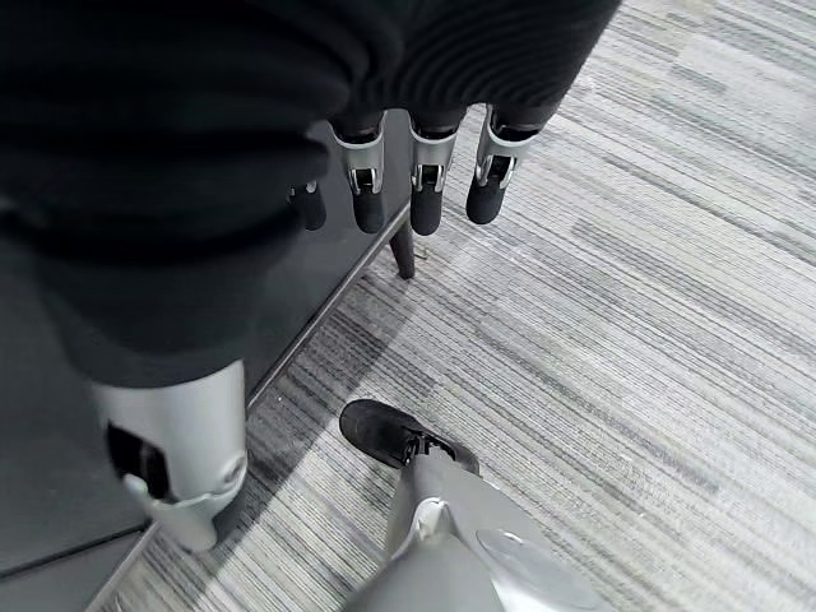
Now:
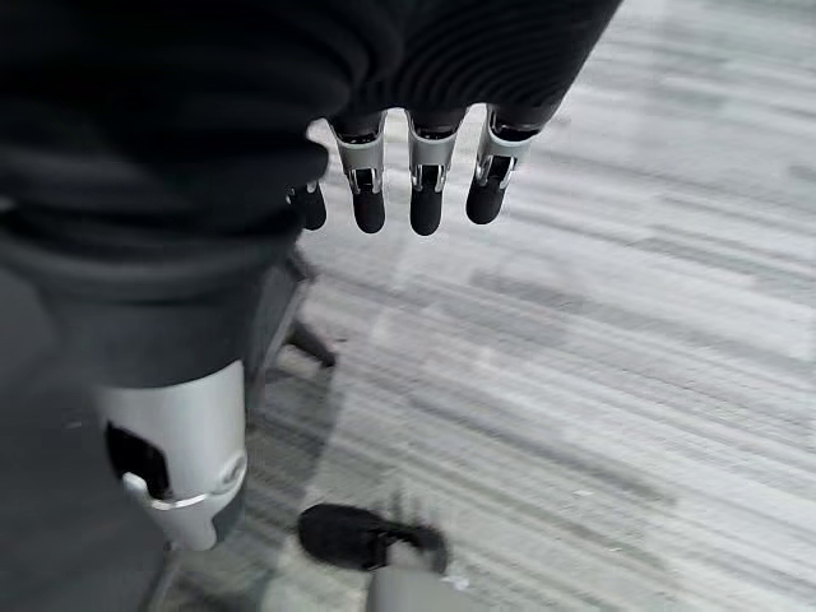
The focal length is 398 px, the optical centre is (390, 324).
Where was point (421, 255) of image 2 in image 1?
[525, 192]
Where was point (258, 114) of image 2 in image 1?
on the gripper
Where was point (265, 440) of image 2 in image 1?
[328, 331]
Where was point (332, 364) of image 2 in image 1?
[409, 277]
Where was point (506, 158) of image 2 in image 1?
on the gripper
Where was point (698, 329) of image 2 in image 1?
[794, 335]
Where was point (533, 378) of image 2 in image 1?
[606, 339]
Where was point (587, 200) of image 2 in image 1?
[717, 175]
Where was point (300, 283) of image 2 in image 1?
hidden
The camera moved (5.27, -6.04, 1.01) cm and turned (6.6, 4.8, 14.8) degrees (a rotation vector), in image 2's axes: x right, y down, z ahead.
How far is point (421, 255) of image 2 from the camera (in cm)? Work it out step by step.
In image 1: (525, 192)
Lens distortion: small
With the camera's turn undone = (525, 192) rotated by (-6.6, -4.8, -14.8) degrees = (455, 219)
Parallax in y = 219 − 255 = -36 px
Pixels from centre = 219 − 324 = -105 px
Depth = (focal length × move down − pixels from centre × move ahead) ÷ parallax = (398 × (-6.04) − (-105) × 1.01) ÷ (-36) = (-2403.92 − (-106.05)) ÷ (-36) = -2297.87 ÷ (-36) = 63.8 cm
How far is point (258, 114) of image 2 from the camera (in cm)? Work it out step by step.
In image 1: it moves with the camera, so can't triangulate
Estimated depth ≈ 4.9 cm
